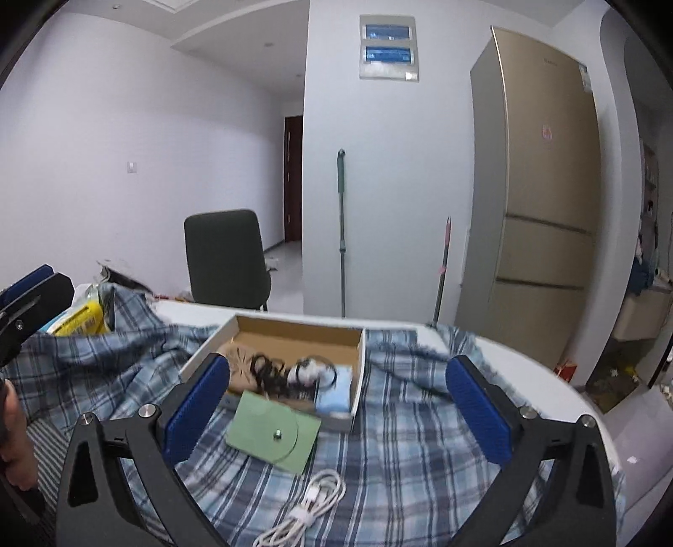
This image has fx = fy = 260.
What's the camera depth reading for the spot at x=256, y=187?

3.26 m

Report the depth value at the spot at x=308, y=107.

1.22 m

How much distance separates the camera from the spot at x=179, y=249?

2.02 m

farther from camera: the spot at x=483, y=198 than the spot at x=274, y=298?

no

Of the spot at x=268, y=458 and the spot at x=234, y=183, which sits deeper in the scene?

the spot at x=234, y=183

